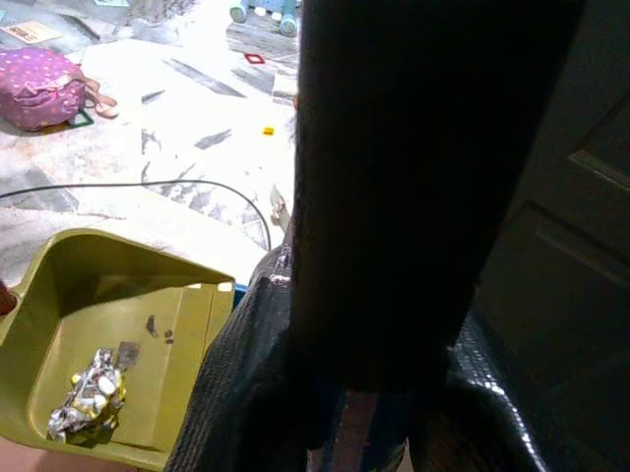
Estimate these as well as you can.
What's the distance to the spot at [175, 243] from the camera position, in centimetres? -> 97.4 cm
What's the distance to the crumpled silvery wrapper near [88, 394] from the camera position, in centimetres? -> 47.0 cm
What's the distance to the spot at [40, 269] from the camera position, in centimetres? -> 46.0 cm
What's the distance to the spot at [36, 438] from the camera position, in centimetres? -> 44.0 cm
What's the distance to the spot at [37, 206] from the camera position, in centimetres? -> 94.4 cm
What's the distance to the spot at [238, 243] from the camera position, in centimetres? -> 102.1 cm
